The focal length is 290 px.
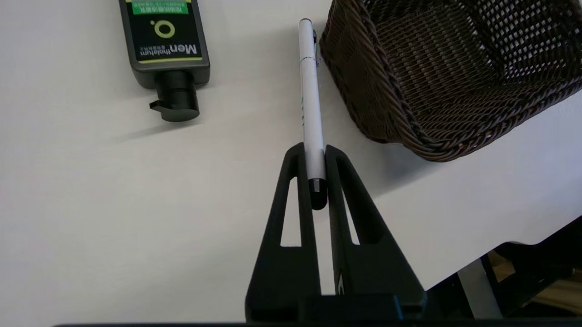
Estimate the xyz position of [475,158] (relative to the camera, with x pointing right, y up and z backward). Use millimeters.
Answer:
(235, 11, -380)

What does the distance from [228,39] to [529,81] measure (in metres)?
0.36

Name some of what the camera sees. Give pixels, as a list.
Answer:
- pen [310, 104]

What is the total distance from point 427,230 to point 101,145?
0.34 metres

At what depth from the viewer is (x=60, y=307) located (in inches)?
8.70

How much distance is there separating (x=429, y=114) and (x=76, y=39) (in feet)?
1.22

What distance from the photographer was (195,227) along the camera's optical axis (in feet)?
0.86

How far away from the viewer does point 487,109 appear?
0.966 feet

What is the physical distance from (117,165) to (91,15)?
14.3cm

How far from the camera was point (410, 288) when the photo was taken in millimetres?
67

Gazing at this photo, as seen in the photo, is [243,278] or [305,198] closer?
[305,198]

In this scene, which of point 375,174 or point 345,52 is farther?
point 375,174

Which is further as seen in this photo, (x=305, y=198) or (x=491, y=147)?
(x=491, y=147)

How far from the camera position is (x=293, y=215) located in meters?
0.29

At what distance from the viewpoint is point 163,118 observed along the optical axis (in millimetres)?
253

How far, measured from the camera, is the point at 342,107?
1.086 feet

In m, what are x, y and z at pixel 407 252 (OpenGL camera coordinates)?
(0.124, -0.094, -0.324)

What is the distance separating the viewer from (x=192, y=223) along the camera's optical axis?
0.26 meters
